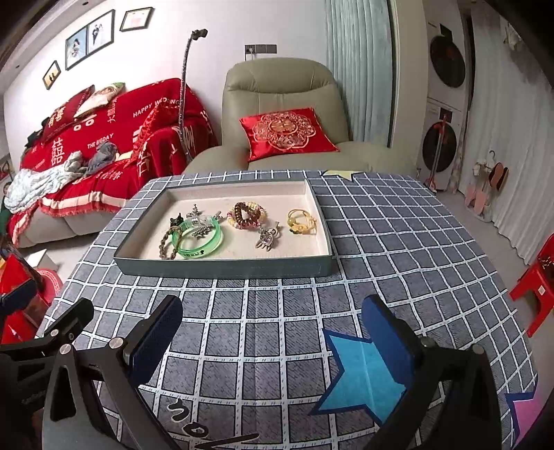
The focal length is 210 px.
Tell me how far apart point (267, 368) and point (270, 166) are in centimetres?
74.9

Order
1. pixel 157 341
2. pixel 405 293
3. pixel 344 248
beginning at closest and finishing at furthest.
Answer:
pixel 157 341
pixel 405 293
pixel 344 248

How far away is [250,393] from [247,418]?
0.081ft

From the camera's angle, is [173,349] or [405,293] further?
[405,293]

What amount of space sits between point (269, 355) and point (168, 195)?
0.365 meters

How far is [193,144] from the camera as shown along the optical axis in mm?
1153

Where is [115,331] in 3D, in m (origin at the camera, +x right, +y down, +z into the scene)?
(-0.185, 0.113, 0.184)

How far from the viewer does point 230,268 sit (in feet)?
0.776

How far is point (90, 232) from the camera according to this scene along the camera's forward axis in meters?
1.032

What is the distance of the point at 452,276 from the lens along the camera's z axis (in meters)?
0.224

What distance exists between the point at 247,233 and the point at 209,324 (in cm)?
14.9

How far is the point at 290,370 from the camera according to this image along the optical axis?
16.4 cm

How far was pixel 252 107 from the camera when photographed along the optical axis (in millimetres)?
1082

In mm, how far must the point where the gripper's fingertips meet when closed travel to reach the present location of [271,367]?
90

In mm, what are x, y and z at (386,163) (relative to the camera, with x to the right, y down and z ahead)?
(480, -305, 761)

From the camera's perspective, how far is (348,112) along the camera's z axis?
1.187m

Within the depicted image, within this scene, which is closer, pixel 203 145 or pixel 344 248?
pixel 344 248

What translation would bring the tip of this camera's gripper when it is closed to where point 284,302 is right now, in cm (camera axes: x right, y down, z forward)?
(1.3, 3.5, 9.4)

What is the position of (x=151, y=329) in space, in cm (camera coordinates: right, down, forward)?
(-5.1, 3.9, 7.4)

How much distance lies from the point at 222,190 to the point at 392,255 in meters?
0.320

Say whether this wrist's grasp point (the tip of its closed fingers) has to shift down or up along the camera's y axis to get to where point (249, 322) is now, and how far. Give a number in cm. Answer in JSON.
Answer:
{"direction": "down", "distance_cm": 5.1}

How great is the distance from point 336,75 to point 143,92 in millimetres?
1446

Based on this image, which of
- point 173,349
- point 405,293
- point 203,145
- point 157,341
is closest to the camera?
point 157,341

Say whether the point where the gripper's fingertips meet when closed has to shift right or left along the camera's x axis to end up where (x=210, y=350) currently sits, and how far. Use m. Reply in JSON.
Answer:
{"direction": "left", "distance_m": 0.060}

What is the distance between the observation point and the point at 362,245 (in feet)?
0.948

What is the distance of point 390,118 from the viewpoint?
961mm

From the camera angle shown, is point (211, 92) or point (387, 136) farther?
point (211, 92)
